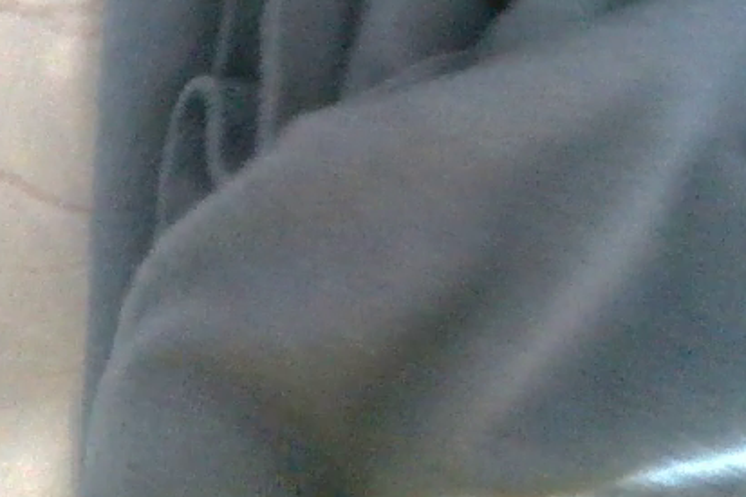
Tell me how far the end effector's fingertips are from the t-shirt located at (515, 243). 1.7in from the fingertips.
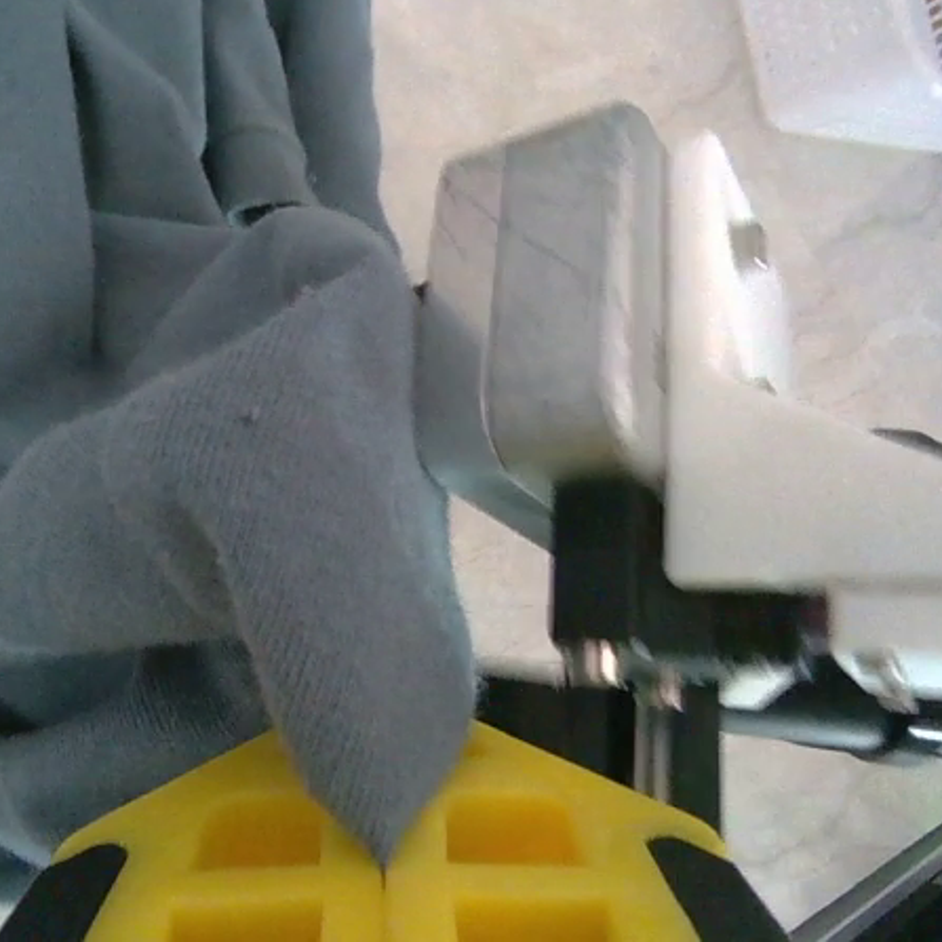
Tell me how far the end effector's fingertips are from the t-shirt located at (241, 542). 1.5in from the fingertips.
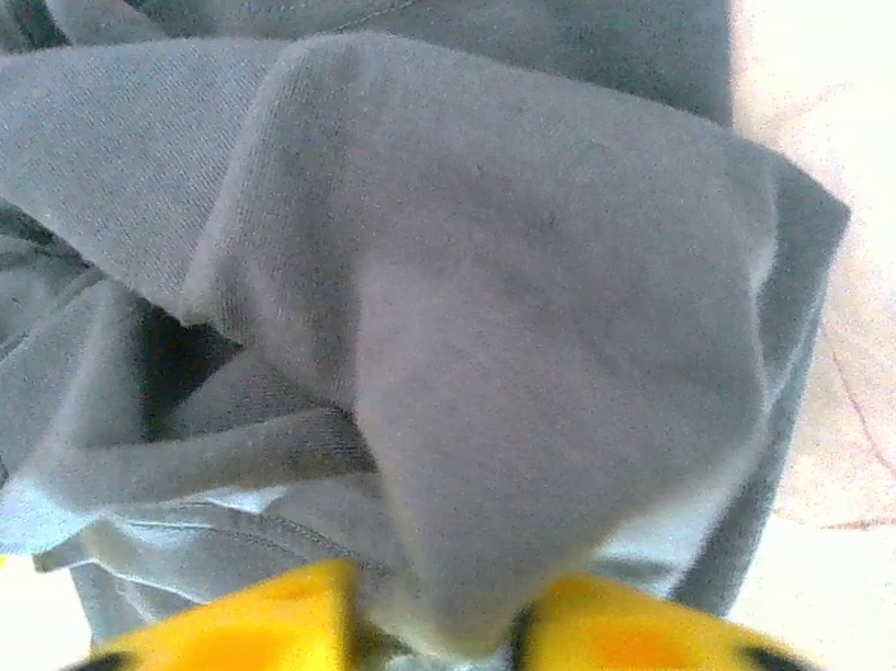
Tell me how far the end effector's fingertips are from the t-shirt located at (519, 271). 2.1in from the fingertips.
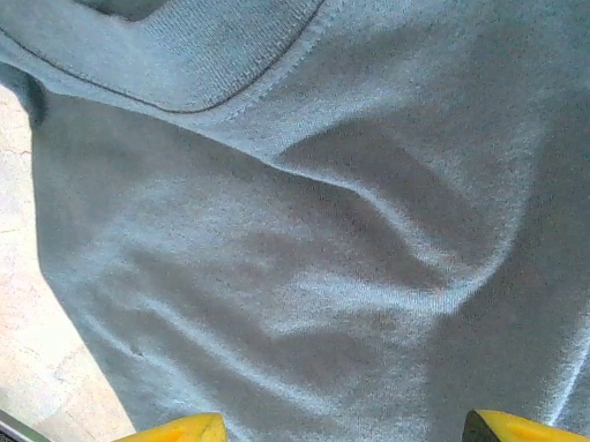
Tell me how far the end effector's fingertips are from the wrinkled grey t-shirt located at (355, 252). 3.0in from the fingertips.
